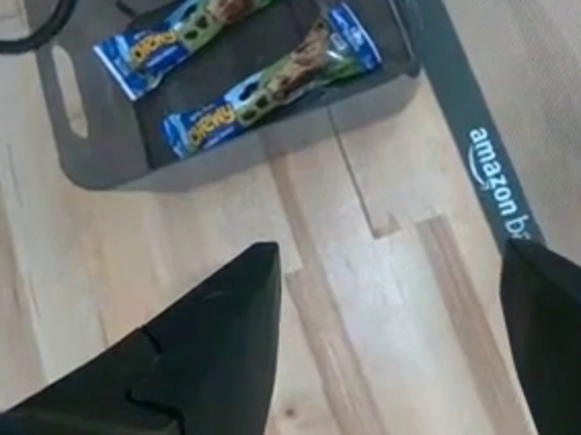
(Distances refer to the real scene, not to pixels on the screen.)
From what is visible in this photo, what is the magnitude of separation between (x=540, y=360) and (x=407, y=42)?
0.316 m

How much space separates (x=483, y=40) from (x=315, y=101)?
0.103 metres

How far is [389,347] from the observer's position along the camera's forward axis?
1.222ft

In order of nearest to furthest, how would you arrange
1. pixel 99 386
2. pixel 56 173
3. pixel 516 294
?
pixel 99 386, pixel 516 294, pixel 56 173

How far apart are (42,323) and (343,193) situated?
20.7 centimetres

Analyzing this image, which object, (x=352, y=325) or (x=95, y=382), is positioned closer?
(x=95, y=382)

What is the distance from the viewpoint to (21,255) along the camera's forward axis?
0.444 m

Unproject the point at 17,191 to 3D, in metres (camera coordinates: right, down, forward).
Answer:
(-0.177, -0.018, 0.449)

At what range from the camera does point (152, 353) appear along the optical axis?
7.1 cm

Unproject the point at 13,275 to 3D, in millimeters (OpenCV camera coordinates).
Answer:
(-175, 36, 444)

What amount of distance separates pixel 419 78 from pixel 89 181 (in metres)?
0.190

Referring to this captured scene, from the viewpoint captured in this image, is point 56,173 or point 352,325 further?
point 56,173

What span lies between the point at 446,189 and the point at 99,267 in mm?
218

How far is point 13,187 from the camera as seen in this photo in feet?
1.477

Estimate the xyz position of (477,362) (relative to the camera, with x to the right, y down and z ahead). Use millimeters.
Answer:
(100, 77, 358)

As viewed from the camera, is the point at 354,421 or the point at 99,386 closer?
the point at 99,386

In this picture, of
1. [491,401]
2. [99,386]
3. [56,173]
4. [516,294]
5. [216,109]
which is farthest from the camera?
[56,173]

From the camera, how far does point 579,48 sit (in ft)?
1.166

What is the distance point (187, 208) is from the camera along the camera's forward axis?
0.412 meters

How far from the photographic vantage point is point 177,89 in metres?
0.418

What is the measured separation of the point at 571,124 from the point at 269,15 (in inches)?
7.47

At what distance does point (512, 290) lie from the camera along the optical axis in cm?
10.2

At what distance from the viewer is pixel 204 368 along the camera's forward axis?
0.222 ft
